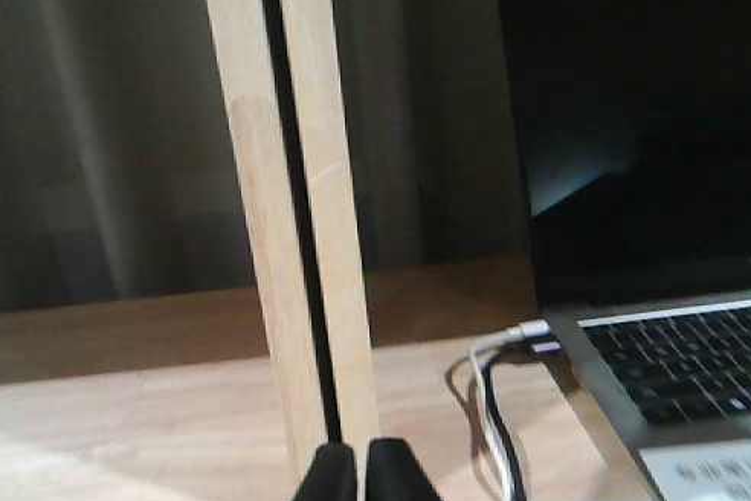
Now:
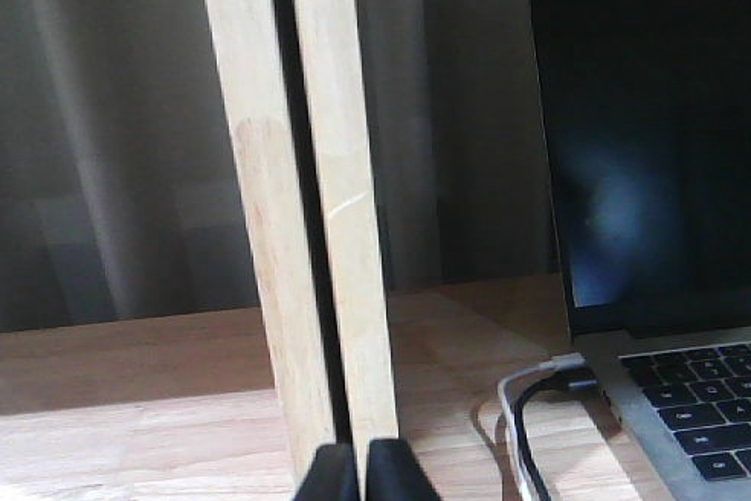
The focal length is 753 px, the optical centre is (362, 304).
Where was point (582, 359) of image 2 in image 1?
[546, 326]
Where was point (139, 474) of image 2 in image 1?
[143, 431]
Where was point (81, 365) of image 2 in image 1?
[85, 340]
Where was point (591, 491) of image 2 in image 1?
[550, 438]
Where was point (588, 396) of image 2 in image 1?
[551, 358]
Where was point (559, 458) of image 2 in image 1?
[522, 412]
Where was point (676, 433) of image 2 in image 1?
[628, 388]
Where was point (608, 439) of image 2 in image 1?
[566, 394]
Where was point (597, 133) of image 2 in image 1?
[561, 121]
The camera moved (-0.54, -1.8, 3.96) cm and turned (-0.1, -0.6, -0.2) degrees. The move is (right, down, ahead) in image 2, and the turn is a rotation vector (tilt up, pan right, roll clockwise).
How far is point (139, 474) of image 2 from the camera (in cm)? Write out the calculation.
In image 1: (143, 431)
Lens distortion: small
Corrected for the turn = (143, 431) rotated by (0.1, 0.6, 0.2) degrees = (151, 429)
Shift in y = 429 - 474 = -45 px
Pixels from centre = 429 - 304 = 125 px
Depth = (focal length * move down - pixels from centre * move ahead) / shift = (753 * (-1.8) - 125 * 3.96) / (-45) = (-1355.4 - 495) / (-45) = -1850.4 / (-45) = 41.1 cm
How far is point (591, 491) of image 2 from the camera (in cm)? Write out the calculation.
In image 1: (550, 438)
Lens distortion: small
Corrected for the turn = (550, 438) rotated by (0.1, 0.6, 0.2) degrees = (558, 438)
Shift in y = 438 - 491 = -53 px
Pixels from centre = 438 - 304 = 134 px
Depth = (focal length * move down - pixels from centre * move ahead) / shift = (753 * (-1.8) - 134 * 3.96) / (-53) = (-1355.4 - 530.64) / (-53) = -1886.04 / (-53) = 35.6 cm
